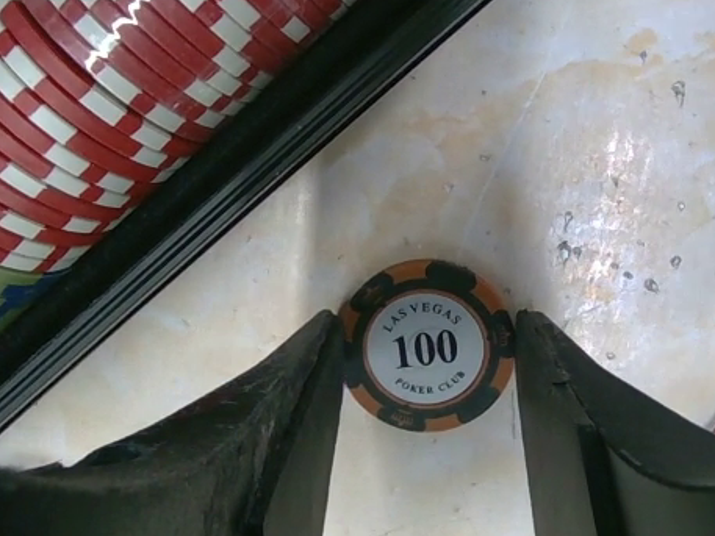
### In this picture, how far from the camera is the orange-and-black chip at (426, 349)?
5.8in

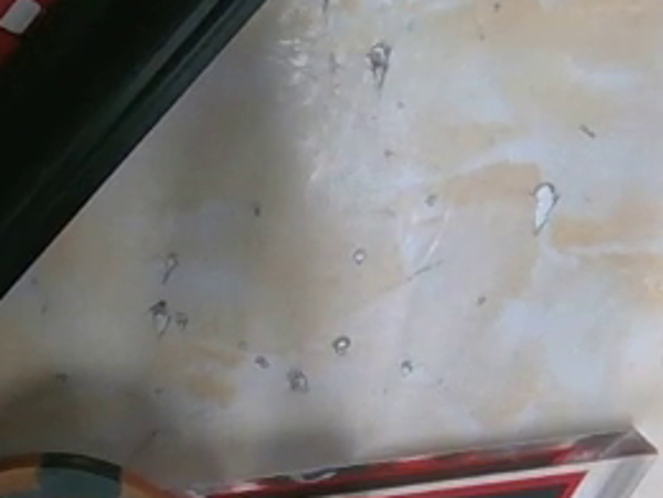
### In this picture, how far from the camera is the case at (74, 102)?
3.9in

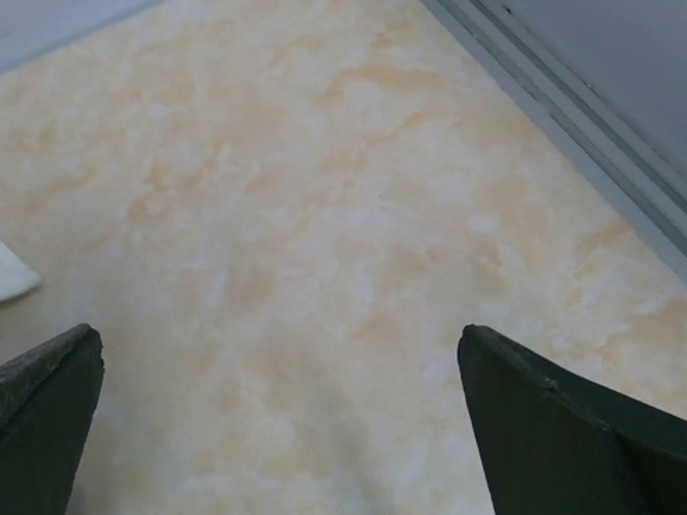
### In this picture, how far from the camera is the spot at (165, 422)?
12.0in

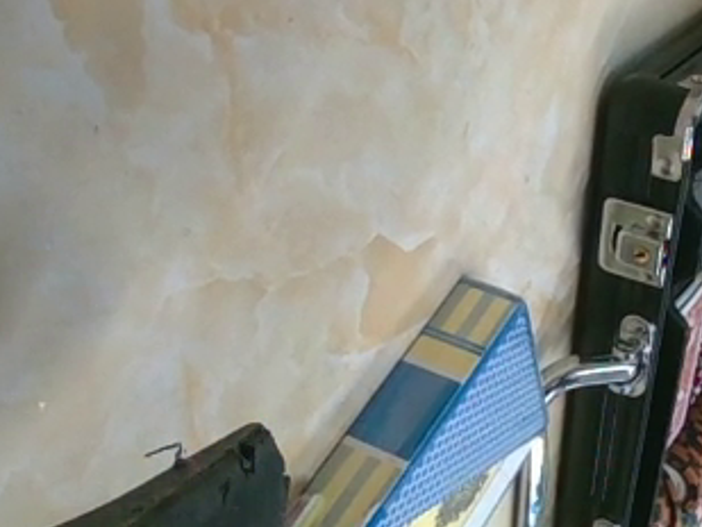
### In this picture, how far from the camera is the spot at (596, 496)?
15.3in

